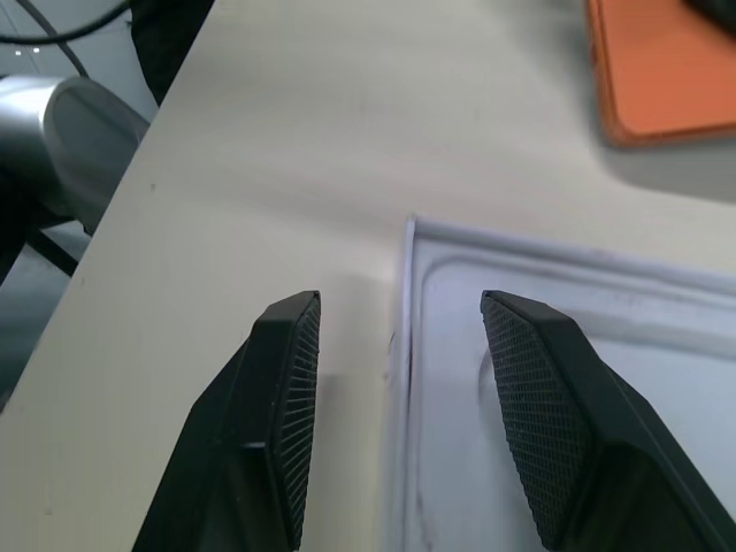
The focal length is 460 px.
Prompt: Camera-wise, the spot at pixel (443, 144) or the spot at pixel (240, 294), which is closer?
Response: The spot at pixel (240, 294)

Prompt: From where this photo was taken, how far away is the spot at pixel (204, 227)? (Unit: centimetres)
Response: ~14.1 cm

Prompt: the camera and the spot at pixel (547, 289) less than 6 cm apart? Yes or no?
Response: No

